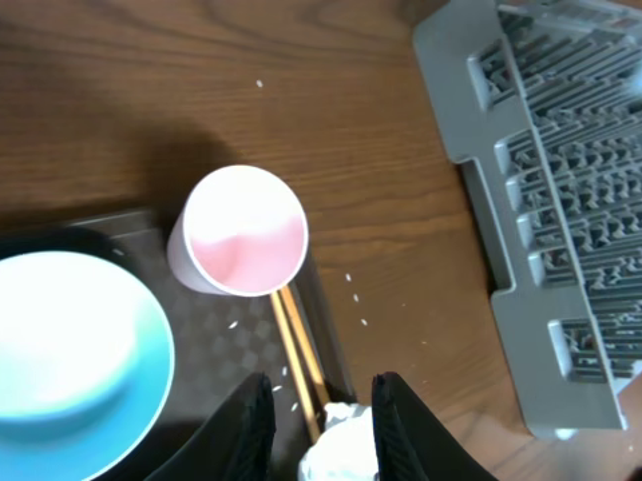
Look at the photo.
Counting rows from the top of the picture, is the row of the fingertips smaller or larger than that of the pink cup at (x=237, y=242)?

larger

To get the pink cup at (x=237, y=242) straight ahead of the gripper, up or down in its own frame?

down

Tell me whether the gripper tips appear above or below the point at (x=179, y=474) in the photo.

above

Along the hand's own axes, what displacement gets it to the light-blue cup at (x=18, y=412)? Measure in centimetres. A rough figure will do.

left 17 centimeters, then down 12 centimeters, then forward 10 centimeters

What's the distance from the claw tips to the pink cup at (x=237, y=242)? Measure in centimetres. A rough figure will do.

24 centimeters

